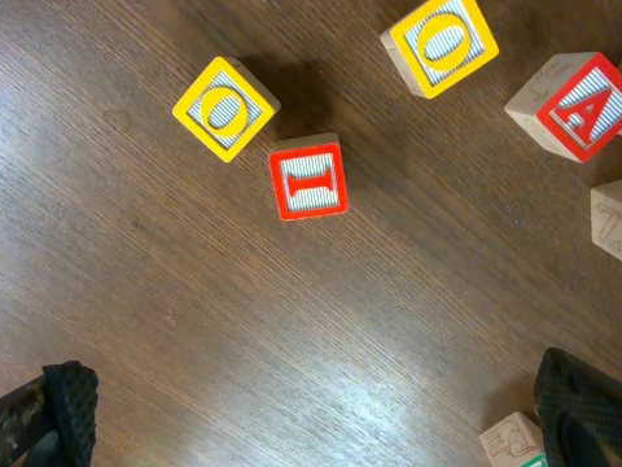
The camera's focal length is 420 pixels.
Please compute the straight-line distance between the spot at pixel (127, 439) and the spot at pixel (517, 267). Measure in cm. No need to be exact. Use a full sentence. The actual distance between the spot at pixel (127, 439) and the spot at pixel (517, 267) is close to 26 cm.
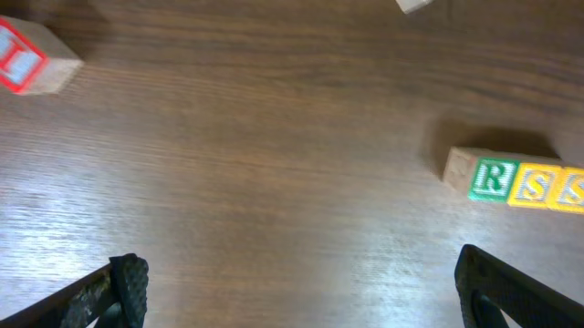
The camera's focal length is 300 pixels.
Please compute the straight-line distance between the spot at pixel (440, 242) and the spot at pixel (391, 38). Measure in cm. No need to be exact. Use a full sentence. The actual distance between the spot at pixel (440, 242) and the spot at pixel (391, 38) is close to 16 cm.
